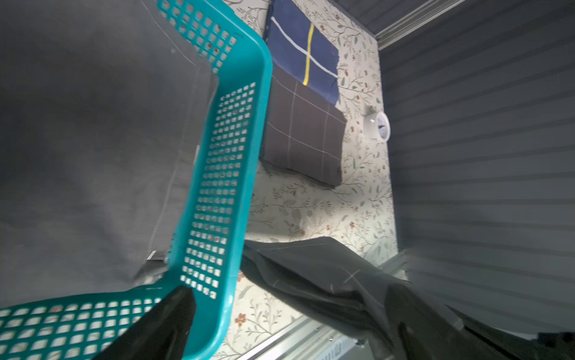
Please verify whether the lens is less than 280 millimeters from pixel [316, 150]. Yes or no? no
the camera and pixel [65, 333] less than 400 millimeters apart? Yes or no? yes
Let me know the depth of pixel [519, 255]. about 519 millimeters
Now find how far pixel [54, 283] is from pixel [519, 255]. about 855 millimeters
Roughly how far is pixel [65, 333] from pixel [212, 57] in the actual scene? about 308 millimeters
